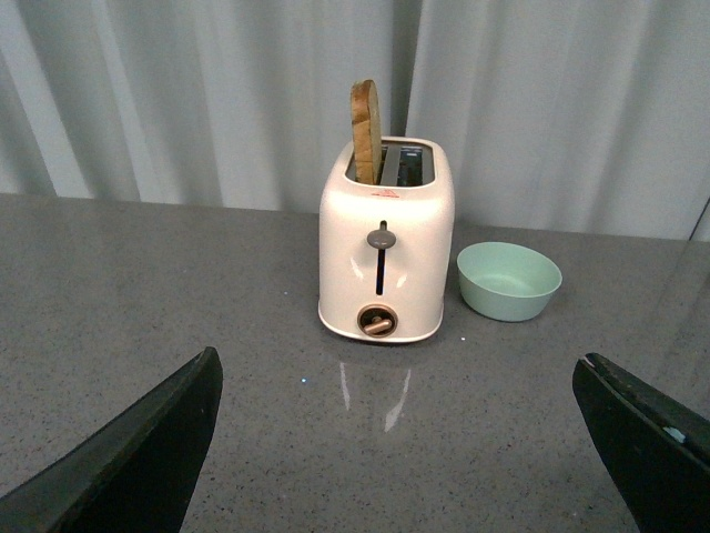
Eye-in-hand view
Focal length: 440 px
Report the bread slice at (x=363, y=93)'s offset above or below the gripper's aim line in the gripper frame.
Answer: 0.8 cm up
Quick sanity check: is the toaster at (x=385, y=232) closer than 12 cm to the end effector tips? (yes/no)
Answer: No
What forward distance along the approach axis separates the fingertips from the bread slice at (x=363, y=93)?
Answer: About 36.1 cm
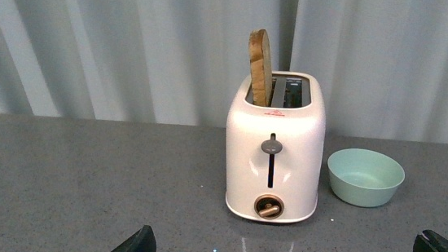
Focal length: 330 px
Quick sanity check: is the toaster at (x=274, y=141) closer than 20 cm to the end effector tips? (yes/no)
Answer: No
